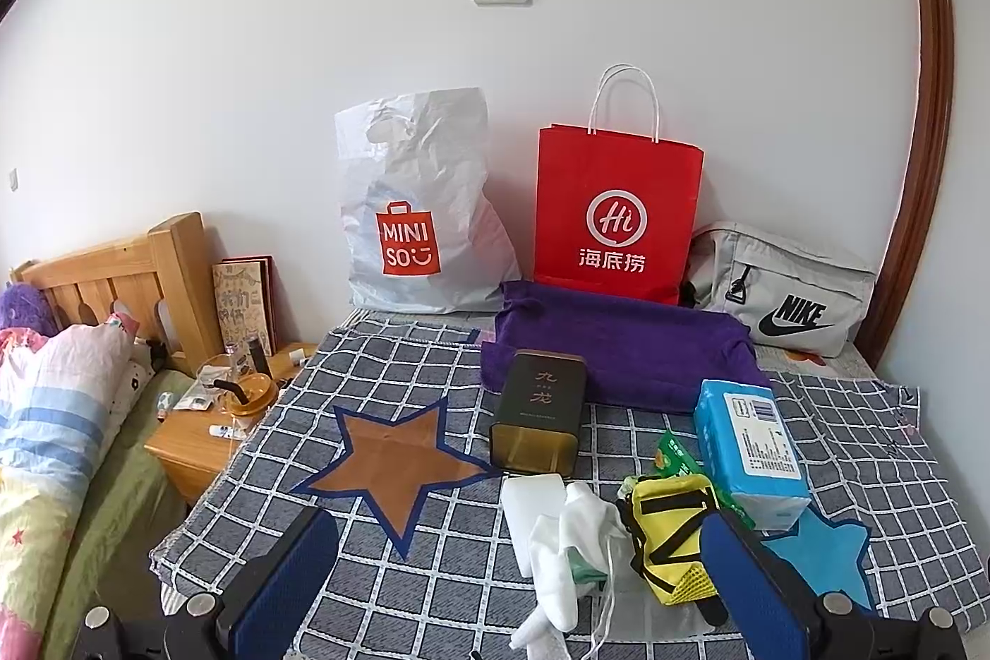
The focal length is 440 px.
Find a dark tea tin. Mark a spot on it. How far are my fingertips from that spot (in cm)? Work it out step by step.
Where the fingertips would meet: pixel (519, 500), depth ≈ 13.1 cm
Dark tea tin: pixel (538, 409), depth ≈ 38.7 cm
Forward = object depth - fingertip depth = 38.7 - 13.1 = 25.6 cm
Right of the fingertips ≈ 1.6 cm
Down from the fingertips ≈ -1.5 cm
Straight-line distance = sqrt(forward^2 + right^2 + down^2) = sqrt(25.6^2 + 1.6^2 + (-1.5)^2) = 25.7 cm
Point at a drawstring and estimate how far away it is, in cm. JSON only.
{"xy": [563, 547], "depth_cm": 28.2}
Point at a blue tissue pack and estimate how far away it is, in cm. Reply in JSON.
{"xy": [750, 452], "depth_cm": 35.9}
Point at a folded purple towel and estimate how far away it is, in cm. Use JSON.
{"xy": [623, 353], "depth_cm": 57.0}
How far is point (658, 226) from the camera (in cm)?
56.3
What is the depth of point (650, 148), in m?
0.498
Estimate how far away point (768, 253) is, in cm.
56.2
